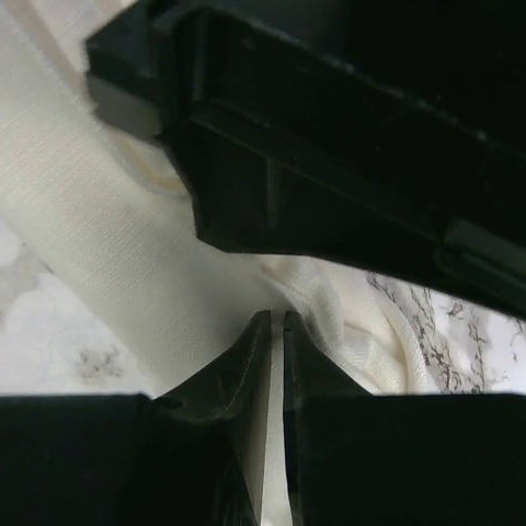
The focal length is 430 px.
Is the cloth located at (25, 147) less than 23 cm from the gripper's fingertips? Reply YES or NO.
YES
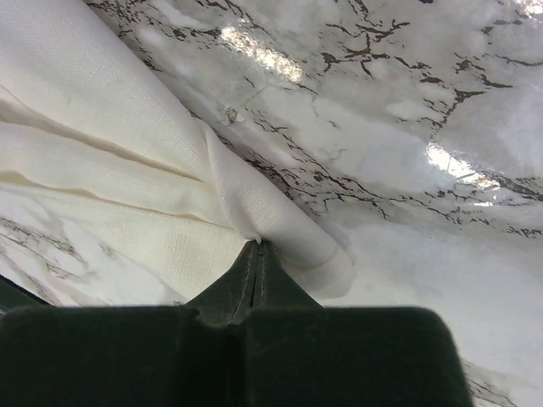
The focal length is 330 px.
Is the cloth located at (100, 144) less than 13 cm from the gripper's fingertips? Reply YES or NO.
YES
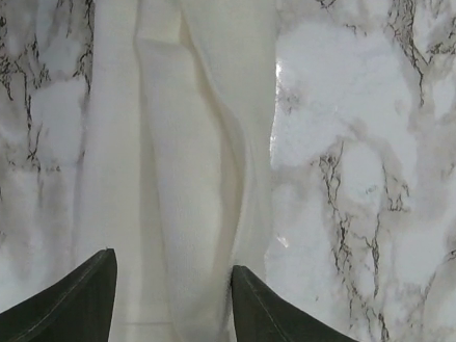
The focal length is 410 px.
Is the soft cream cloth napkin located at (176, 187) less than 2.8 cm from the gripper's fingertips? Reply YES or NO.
NO
